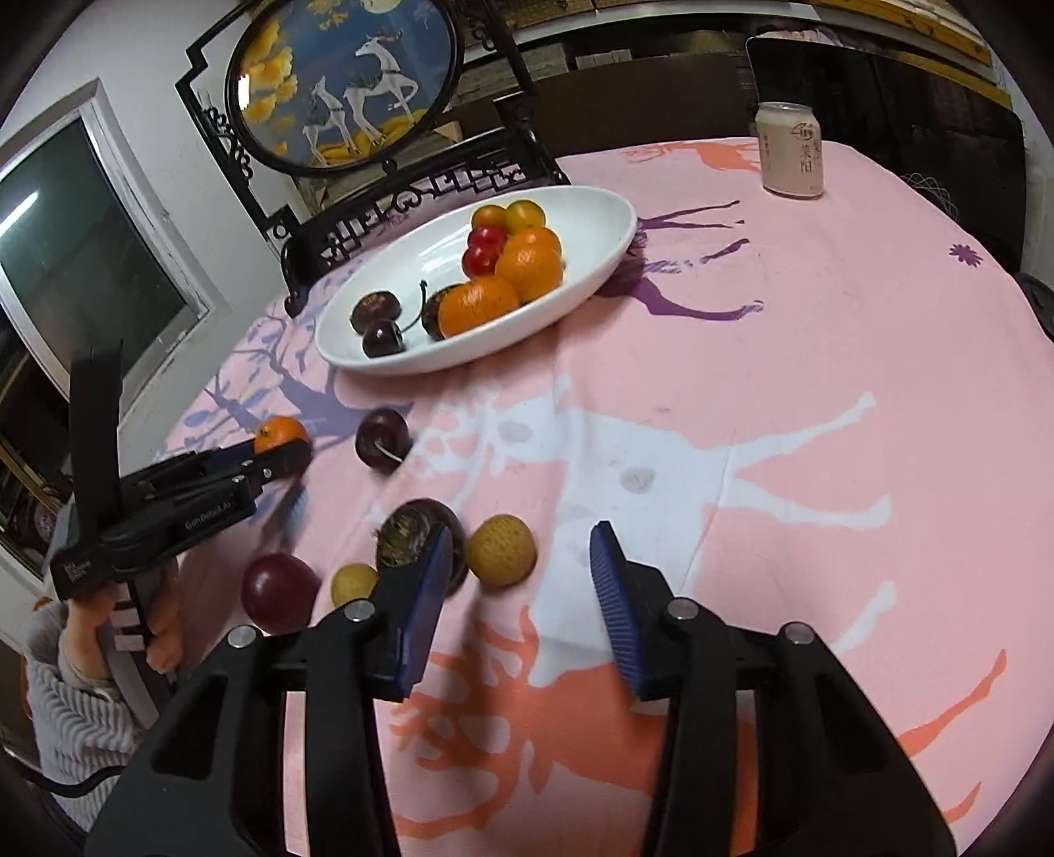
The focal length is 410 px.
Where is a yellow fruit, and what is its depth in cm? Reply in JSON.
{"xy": [502, 551], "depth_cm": 13.4}
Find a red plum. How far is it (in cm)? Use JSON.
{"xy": [278, 592], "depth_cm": 14.3}
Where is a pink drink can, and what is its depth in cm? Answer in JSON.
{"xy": [791, 150], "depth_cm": 23.0}
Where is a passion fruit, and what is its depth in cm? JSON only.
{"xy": [412, 534], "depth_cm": 14.5}
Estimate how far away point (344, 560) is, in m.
0.168
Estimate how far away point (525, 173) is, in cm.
44.7
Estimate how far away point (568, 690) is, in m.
0.111
